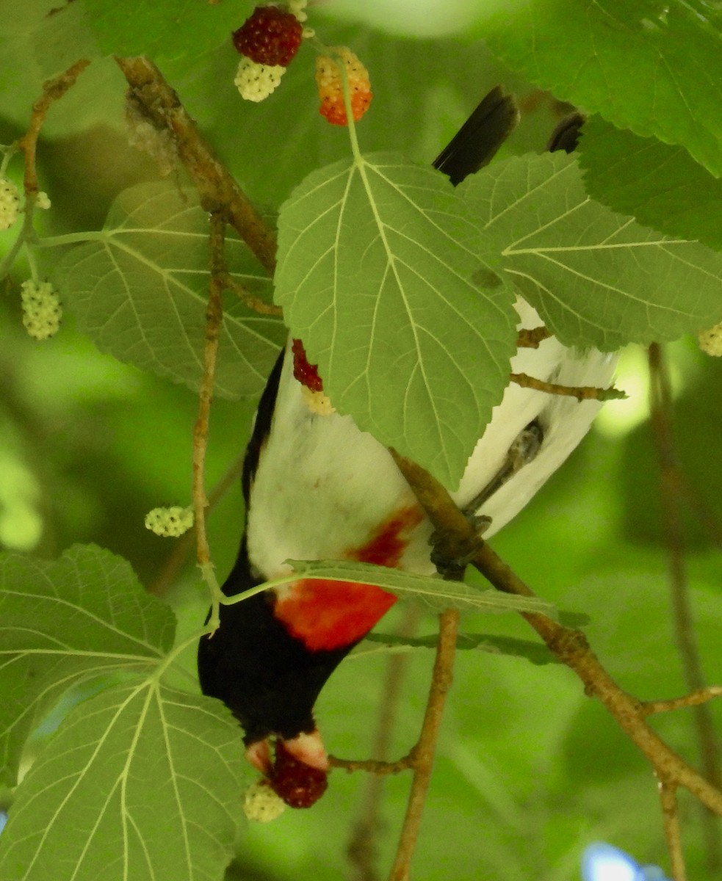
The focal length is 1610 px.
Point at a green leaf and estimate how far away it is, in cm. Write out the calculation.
Pixel: (397, 305)
Edges: (337, 164), (461, 474)
Size in the image = sqrt((461 - 337)^2 + (474 - 164)^2) = 334 px
Actual size ≈ 6.9 cm
Depth = focal length * actual size / size in the image = 1610 * 6.9 / 334 = 33.3 cm
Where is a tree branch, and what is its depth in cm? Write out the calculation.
Pixel: (197, 155)
Edges: (124, 58), (274, 268)
Size in the image = sqrt((274 - 124)^2 + (268 - 58)^2) = 258 px
Actual size ≈ 6.4 cm
Depth = focal length * actual size / size in the image = 1610 * 6.4 / 258 = 39.9 cm
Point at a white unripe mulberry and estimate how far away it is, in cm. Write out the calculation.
Pixel: (40, 309)
Edges: (34, 281), (46, 338)
Size in the image = sqrt((46 - 34)^2 + (338 - 281)^2) = 58 px
Actual size ≈ 1.5 cm
Depth = focal length * actual size / size in the image = 1610 * 1.5 / 58 = 41.6 cm
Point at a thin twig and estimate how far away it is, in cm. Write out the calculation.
Pixel: (206, 408)
Edges: (210, 622), (217, 214)
Size in the image = sqrt((217 - 210)^2 + (622 - 214)^2) = 408 px
Actual size ≈ 9.7 cm
Depth = focal length * actual size / size in the image = 1610 * 9.7 / 408 = 38.3 cm
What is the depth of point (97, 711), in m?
0.384
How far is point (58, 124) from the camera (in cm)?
53.6
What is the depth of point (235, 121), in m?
0.558
